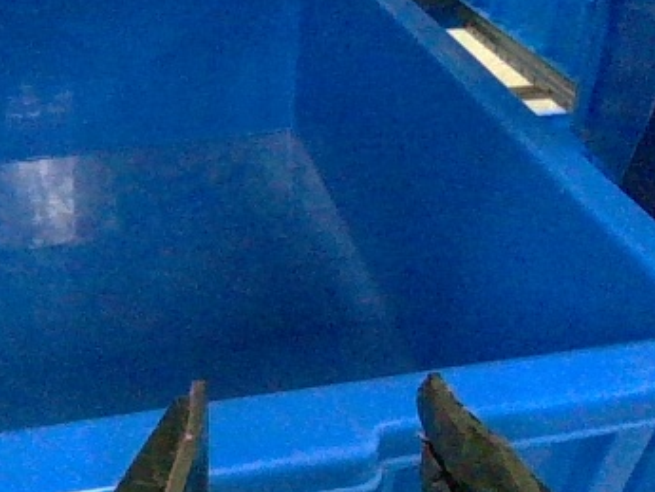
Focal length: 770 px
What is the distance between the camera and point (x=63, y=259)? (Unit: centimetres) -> About 51.8 centimetres
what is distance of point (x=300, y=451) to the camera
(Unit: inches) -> About 6.8 inches
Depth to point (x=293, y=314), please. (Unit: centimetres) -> About 48.1 centimetres
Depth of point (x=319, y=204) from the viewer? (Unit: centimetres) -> About 57.3 centimetres
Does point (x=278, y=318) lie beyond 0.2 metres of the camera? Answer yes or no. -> Yes
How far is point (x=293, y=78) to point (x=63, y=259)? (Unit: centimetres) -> About 24.3 centimetres
